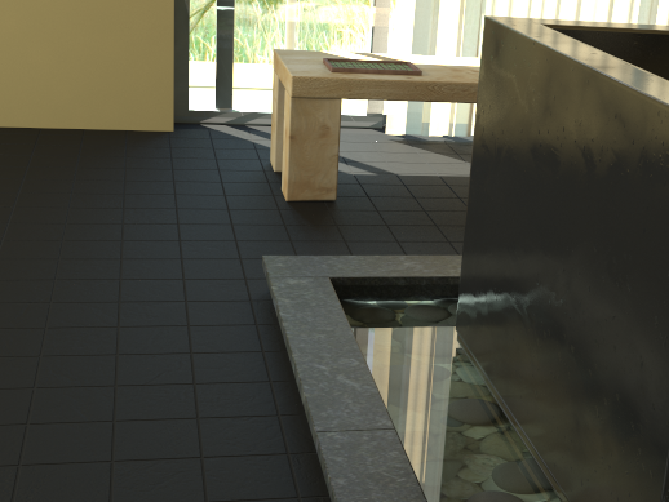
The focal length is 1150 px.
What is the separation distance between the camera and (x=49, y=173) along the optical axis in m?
3.82

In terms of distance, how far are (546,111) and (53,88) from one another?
2.79m

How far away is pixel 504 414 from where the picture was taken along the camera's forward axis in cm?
226

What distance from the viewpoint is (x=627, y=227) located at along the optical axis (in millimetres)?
1651

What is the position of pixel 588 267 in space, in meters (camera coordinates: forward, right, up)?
(1.80, 0.40, -0.03)

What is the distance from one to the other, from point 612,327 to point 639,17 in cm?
320

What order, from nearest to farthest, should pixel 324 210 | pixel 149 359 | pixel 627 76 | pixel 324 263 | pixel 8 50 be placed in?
pixel 627 76
pixel 149 359
pixel 324 263
pixel 324 210
pixel 8 50

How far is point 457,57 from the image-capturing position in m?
4.11

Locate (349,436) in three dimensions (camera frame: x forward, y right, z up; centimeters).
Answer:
(200, 3, -33)

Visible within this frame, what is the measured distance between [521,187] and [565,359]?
15.0 inches

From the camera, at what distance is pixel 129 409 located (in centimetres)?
224

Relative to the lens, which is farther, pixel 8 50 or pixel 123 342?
pixel 8 50

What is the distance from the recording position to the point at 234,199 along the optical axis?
12.0 feet

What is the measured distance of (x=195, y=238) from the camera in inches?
129

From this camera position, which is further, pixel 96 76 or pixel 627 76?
pixel 96 76

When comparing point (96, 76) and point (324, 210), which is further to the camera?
point (96, 76)

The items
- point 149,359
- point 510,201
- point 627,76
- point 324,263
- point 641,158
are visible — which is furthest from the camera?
point 324,263

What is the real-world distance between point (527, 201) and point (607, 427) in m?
0.52

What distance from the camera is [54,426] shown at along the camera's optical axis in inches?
85.3

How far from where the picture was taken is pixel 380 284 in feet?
9.20

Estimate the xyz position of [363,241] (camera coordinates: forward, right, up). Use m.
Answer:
(3.31, 0.09, 0.03)

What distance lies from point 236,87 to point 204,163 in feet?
2.25

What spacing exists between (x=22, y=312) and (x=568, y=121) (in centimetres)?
140
